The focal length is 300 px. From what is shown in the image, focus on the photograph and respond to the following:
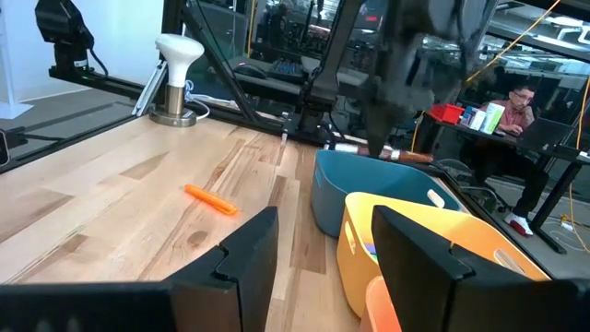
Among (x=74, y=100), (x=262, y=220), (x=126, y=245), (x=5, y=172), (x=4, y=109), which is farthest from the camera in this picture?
(x=74, y=100)

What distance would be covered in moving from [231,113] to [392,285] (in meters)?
0.713

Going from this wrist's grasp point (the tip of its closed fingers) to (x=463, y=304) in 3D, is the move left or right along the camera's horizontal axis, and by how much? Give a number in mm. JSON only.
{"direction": "right", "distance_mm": 21}

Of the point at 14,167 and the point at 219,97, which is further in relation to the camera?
the point at 219,97

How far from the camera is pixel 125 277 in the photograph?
269 mm

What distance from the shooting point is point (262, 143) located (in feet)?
2.221

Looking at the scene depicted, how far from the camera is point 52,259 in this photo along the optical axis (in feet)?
0.874

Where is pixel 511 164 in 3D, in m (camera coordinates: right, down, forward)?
(1.789, -0.021, 2.475)

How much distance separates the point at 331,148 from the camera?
0.743 meters

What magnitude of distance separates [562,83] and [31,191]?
4.339m

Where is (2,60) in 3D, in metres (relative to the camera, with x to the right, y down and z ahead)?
(-2.163, -0.784, 2.187)

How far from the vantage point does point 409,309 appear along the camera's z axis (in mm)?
79

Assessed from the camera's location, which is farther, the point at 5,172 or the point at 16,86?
the point at 16,86

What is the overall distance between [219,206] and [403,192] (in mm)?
315

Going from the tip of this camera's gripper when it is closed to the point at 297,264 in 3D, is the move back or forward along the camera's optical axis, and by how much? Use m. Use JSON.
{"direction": "forward", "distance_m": 0.233}

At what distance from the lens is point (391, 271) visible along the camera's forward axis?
3.48 inches

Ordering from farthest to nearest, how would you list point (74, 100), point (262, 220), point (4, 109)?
1. point (74, 100)
2. point (4, 109)
3. point (262, 220)

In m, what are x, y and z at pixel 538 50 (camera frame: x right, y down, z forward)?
(2.545, -1.228, 3.113)

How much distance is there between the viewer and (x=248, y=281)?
6.7 cm

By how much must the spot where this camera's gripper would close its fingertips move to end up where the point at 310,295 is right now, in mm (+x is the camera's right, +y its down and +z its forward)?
(3, 113, 196)

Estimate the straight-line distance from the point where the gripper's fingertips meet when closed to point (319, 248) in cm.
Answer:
28.5

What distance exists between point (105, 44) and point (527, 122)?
348.3 centimetres

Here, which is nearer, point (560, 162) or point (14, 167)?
point (14, 167)

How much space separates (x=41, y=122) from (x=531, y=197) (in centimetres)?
391.2

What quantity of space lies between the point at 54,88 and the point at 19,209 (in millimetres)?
3071

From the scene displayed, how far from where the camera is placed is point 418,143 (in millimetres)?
2449

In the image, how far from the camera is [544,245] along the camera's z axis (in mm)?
2241
